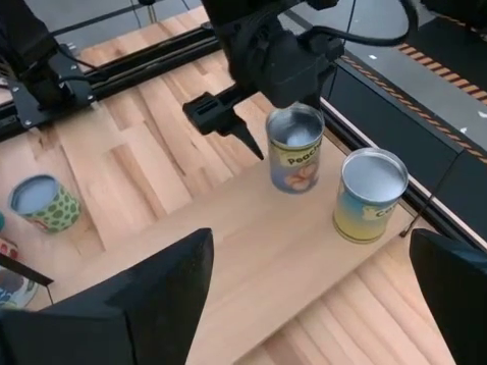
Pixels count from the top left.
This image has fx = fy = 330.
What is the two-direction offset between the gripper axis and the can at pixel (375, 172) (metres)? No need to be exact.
0.08 metres right, then 0.05 metres down

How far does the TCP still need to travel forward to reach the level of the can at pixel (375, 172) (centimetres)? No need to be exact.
23 centimetres

